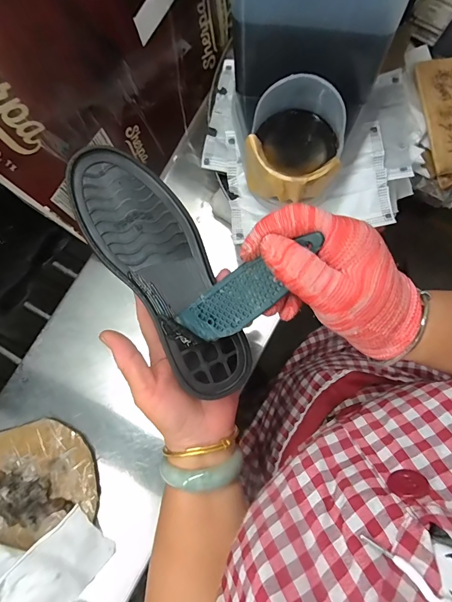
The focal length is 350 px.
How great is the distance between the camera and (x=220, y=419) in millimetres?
284

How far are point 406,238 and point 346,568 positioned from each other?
3.744ft

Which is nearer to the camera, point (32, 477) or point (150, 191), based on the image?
point (150, 191)

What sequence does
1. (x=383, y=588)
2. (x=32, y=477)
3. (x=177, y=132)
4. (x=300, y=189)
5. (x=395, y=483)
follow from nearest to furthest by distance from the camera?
(x=383, y=588) → (x=395, y=483) → (x=300, y=189) → (x=32, y=477) → (x=177, y=132)

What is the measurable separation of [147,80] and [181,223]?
16.4 centimetres

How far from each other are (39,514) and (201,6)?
558mm

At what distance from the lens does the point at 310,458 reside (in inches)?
10.14

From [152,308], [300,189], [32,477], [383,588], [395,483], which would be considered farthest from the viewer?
[32,477]

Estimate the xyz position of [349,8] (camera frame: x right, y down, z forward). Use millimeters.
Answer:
(92, -216, 259)

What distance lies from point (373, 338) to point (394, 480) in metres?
0.091

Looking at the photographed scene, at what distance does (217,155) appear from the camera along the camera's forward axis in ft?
1.310

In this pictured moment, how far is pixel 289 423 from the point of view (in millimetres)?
414

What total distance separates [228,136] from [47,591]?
508 mm

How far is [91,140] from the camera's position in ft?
1.036

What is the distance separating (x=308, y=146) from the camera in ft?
1.203

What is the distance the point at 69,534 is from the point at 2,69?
41.3 cm

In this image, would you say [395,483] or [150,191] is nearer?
[395,483]

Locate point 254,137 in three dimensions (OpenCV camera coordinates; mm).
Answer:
(28, -153, 332)

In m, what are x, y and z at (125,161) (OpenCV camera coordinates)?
(-0.081, -0.113, 0.291)

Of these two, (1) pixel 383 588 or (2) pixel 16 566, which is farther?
(2) pixel 16 566

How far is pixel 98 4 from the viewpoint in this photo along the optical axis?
264mm

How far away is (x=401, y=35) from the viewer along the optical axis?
0.414 metres

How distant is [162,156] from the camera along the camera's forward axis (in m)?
0.434
